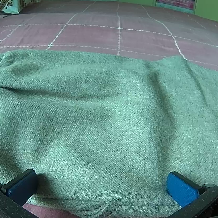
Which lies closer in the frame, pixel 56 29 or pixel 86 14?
pixel 56 29

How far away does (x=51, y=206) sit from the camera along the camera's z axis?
12.4 centimetres

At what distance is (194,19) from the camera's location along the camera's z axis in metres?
1.006

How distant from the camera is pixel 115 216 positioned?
4.98 inches

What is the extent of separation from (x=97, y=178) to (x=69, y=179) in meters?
0.022

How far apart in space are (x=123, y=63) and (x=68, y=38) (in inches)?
9.47

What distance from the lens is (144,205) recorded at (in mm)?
129

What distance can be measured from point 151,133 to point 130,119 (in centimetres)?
2.6

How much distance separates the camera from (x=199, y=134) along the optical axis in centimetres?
19.2

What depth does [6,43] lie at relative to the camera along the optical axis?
1.390ft

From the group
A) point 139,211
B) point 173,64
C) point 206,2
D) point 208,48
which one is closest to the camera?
point 139,211

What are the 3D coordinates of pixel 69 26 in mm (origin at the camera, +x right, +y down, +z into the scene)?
(-113, -247, 544)

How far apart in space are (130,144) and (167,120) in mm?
55

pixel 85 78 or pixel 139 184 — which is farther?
pixel 85 78

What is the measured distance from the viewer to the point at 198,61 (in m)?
0.430

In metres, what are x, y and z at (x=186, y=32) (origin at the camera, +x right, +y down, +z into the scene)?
(0.282, -0.285, 0.649)

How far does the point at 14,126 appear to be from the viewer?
0.162m

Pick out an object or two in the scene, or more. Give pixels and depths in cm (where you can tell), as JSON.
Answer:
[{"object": "grey pants", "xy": [92, 113]}, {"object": "pink bed", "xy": [129, 29], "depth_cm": 56.2}]
